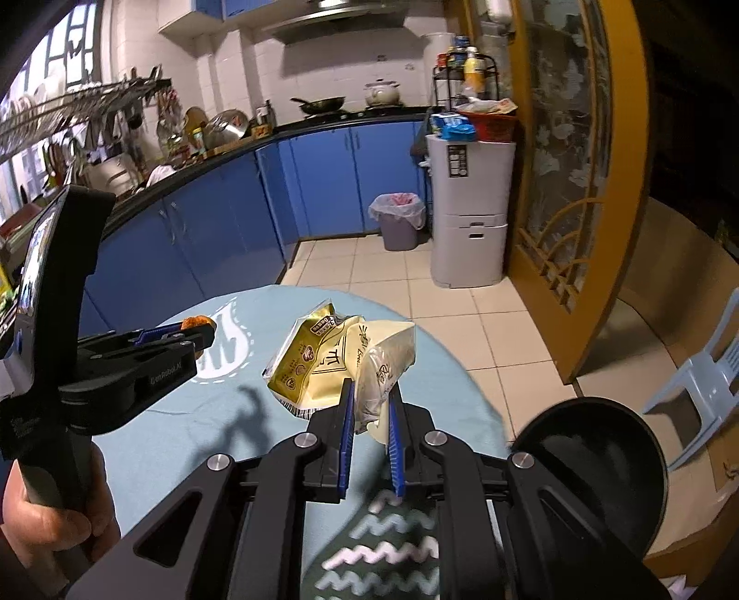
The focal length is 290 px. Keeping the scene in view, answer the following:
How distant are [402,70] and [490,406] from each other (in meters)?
2.218

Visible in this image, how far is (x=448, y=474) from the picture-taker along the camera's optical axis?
6.2cm

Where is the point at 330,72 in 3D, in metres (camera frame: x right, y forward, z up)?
(-0.284, 1.494, 1.754)

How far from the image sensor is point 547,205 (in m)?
0.861

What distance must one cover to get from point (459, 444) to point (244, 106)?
7.254 feet

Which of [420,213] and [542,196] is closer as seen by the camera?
[542,196]

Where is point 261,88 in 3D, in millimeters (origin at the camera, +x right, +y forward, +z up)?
(-825, 1544, 1717)

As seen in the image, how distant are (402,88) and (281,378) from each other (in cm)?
221.2

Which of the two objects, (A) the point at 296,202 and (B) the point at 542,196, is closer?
(B) the point at 542,196

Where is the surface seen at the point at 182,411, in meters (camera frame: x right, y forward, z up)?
(-0.206, 0.249, -0.107)

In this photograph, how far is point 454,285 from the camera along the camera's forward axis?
1328 mm

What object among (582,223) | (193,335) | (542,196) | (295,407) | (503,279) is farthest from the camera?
(503,279)

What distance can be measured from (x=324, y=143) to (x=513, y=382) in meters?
1.566

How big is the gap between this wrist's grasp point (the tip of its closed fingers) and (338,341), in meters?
0.029

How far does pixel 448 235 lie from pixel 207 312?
3.430 ft

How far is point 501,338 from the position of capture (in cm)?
105.0

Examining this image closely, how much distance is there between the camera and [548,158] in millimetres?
763

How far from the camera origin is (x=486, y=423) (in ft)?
0.702

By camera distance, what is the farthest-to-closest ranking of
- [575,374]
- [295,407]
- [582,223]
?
[575,374], [582,223], [295,407]

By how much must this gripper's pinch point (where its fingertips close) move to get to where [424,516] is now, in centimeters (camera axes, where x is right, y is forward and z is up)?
(3.8, 3.2, -10.8)

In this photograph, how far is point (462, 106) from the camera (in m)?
0.902

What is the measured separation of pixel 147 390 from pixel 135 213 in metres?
0.735

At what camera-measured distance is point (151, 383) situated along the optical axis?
0.311 ft

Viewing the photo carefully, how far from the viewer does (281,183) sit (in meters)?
1.548

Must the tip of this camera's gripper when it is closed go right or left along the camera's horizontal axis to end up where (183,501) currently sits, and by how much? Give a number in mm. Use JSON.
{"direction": "left", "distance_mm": 47}

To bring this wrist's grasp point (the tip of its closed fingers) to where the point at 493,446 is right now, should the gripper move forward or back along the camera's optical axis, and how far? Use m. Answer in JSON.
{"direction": "forward", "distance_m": 0.068}

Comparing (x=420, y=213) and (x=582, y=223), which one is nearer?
(x=582, y=223)
